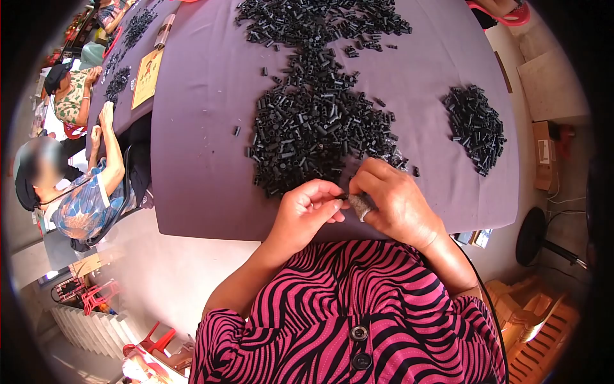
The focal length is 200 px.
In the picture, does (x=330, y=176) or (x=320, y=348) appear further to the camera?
(x=330, y=176)

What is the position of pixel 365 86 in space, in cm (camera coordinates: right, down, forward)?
(10.5, -20.2, 28.6)

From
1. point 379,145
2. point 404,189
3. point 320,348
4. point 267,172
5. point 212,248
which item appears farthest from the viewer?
point 212,248

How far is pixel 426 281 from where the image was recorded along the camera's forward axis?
19.7 centimetres

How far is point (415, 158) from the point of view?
0.29m

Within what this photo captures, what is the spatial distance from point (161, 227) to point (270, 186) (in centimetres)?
34.8

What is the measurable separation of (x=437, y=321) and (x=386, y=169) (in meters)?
0.20

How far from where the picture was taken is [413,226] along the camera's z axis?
0.692ft

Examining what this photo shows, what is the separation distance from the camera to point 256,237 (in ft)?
1.20

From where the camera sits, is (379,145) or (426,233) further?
(379,145)

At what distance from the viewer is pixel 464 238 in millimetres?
600

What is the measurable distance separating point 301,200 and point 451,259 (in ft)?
0.80

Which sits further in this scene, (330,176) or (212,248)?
(212,248)

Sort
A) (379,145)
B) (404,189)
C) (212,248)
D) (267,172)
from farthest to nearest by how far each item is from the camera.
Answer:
1. (212,248)
2. (267,172)
3. (379,145)
4. (404,189)

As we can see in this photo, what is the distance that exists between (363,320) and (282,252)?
0.14 metres

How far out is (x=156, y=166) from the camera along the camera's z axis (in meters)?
0.39

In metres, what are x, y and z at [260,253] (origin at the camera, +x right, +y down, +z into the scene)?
(-0.064, 0.074, 0.278)

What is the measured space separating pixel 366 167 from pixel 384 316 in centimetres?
18.2

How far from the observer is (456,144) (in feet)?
0.89

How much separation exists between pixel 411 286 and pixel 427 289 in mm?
22

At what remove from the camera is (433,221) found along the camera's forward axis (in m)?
0.21

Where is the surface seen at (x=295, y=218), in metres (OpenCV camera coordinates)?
(-0.013, 0.021, 0.256)

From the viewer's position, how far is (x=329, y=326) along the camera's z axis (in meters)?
0.19
